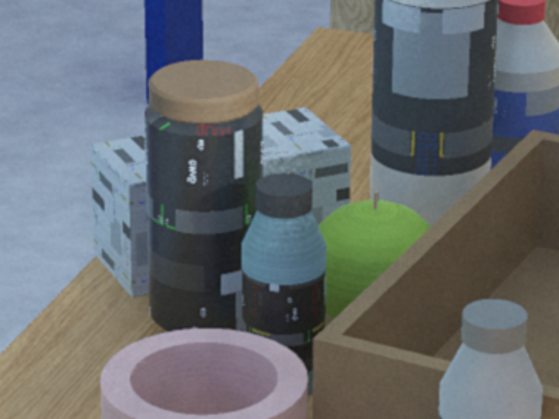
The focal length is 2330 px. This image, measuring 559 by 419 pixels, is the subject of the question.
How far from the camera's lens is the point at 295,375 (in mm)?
1193

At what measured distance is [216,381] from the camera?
1.24m

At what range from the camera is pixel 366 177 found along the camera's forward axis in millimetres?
1530

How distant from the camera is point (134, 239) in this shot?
1359mm

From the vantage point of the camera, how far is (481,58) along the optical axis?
1415 mm

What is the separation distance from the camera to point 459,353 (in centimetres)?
108.9

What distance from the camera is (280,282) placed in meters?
1.24

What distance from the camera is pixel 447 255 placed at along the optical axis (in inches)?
50.92

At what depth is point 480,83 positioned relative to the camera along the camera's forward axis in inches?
55.96
